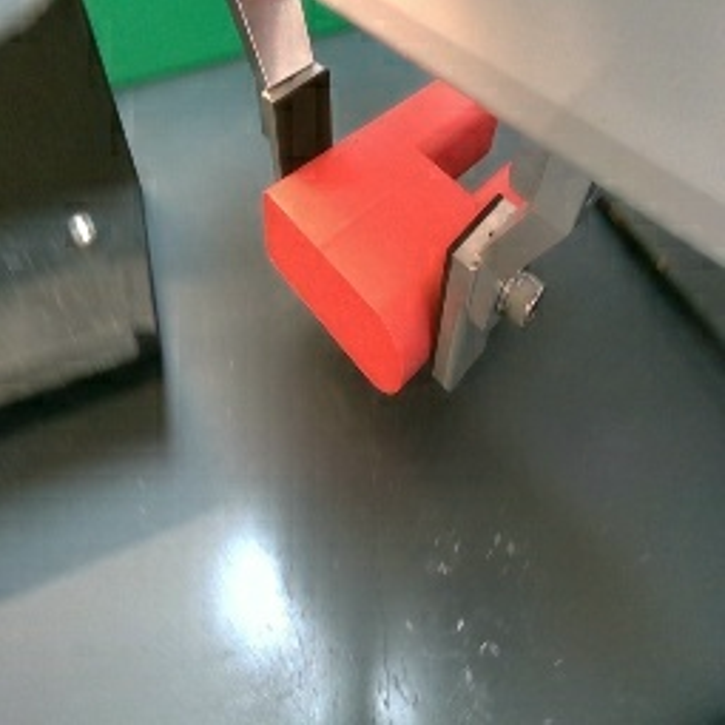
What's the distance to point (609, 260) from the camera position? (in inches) From the lens, point (609, 260) is about 8.0 in away.
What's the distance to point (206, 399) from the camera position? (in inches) From the lens, point (206, 399) is about 6.3 in away.
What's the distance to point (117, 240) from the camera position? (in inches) From the lens, point (117, 240) is about 7.2 in away.
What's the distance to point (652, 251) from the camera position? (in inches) From the lens, point (652, 251) is about 7.6 in away.
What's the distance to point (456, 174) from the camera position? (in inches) From the lens, point (456, 174) is about 7.4 in away.
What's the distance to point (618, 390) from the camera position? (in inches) From the lens, point (618, 390) is about 6.7 in away.
